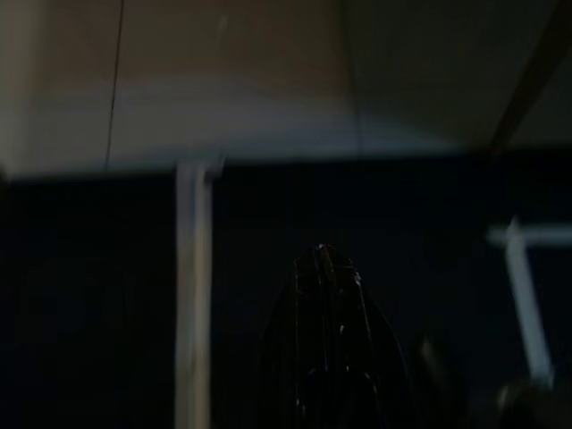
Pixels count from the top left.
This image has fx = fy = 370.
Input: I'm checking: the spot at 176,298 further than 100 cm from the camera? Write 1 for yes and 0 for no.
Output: 0
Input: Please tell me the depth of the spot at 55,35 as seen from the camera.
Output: Around 88.6 cm
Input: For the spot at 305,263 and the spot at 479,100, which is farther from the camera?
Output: The spot at 479,100
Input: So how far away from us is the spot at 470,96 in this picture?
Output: Around 82.0 cm
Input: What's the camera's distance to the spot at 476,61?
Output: Around 84.1 cm
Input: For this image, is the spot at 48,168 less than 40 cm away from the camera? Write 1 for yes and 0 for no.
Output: 0
